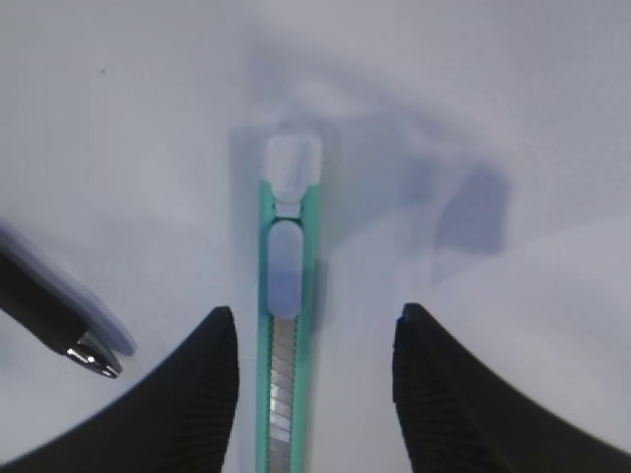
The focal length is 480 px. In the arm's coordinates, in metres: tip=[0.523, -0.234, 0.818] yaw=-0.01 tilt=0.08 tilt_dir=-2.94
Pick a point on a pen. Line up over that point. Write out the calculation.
Pen: at (32, 300)
Going straight down, the gripper lands at: (315, 288)
Offset right in the picture ≈ -0.081 m
Offset up in the picture ≈ -0.007 m
Picture right, in the arm's axes = (cos(yaw), sin(yaw)) = (cos(-0.01), sin(-0.01)) = (1.000, -0.010)
Picture up, in the arm's axes = (-sin(yaw), cos(yaw)) = (0.010, 1.000)
Move = offset right * picture right + offset up * picture up = -0.081 * (1.000, -0.010) + (-0.007) * (0.010, 1.000) = (-0.081, -0.006) m
Target = tip + move = (0.523, -0.234) + (-0.081, -0.006) = (0.442, -0.240) m
Length of the move = sqrt((-0.081)^2 + (-0.006)^2) = 0.081 m
Lined up before the move (within 0.02 m)? 0.081 >= 0.02, so no
